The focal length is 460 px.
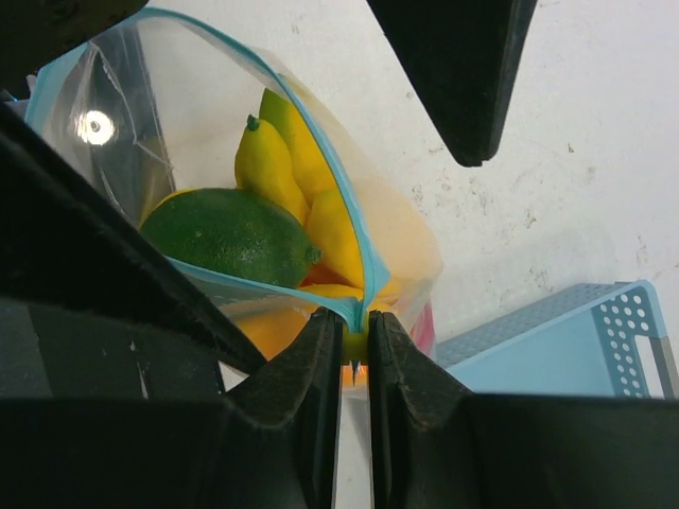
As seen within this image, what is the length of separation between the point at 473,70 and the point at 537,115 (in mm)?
436

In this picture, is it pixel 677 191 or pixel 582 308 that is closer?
pixel 582 308

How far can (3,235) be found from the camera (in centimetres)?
5.0

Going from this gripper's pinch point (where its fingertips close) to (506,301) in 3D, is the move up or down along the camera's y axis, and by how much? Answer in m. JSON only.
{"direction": "down", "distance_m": 0.033}

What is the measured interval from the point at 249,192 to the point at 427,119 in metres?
0.294

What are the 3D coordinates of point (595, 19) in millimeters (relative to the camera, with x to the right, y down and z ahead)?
(292, -268, 504)

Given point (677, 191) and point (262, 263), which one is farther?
point (677, 191)

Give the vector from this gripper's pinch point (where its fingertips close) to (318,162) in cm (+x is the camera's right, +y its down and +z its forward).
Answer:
(-1.5, -6.3, 7.6)

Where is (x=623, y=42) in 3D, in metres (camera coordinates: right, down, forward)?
(0.330, -0.246, 0.513)

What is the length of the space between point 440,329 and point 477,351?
0.227 ft

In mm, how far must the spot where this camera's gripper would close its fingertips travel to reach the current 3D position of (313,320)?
31

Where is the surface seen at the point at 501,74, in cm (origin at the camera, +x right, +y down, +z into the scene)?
(3.9, -4.3, 10.8)

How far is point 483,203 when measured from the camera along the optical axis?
482 mm

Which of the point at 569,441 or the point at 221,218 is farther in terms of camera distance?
the point at 221,218

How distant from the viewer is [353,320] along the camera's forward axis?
0.135 metres

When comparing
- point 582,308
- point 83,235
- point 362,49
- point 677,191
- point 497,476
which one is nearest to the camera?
point 497,476

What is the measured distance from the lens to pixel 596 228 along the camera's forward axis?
51.3 cm

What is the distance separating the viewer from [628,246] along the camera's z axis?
1.715 feet

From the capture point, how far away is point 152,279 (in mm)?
67

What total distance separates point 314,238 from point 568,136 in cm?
40.6

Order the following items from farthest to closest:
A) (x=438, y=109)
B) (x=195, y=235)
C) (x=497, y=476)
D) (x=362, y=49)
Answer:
(x=362, y=49)
(x=195, y=235)
(x=438, y=109)
(x=497, y=476)

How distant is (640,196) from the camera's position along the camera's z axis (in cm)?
52.4

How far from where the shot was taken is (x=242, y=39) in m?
0.427

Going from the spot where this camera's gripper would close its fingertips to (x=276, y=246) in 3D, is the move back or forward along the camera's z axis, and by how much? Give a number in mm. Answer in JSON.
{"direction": "forward", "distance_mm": 60}

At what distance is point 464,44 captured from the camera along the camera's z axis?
0.109 metres

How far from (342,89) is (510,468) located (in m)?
0.452

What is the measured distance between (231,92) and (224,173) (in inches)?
2.94
